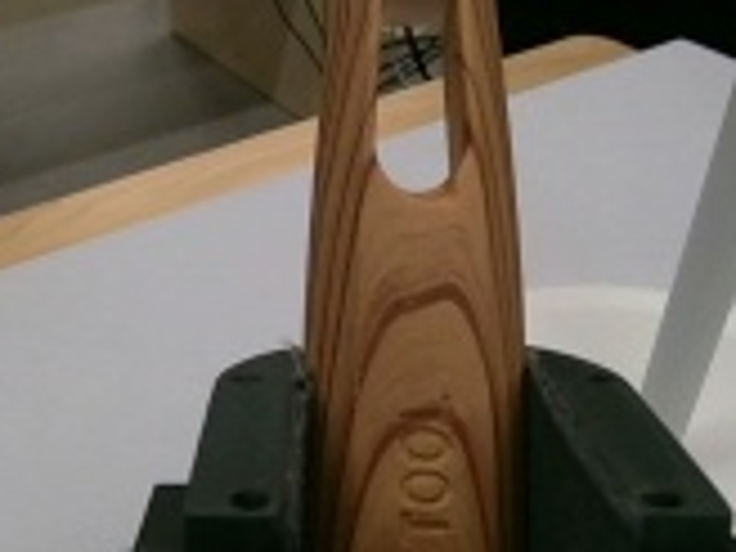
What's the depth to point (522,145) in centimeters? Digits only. 57.3
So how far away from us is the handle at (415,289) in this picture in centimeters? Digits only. 9.7
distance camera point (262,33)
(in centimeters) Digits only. 204.0
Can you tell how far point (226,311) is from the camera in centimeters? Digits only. 43.2
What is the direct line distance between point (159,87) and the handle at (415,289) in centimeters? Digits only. 216.2
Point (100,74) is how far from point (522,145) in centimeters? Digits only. 181.7
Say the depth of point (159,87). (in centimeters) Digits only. 216.8
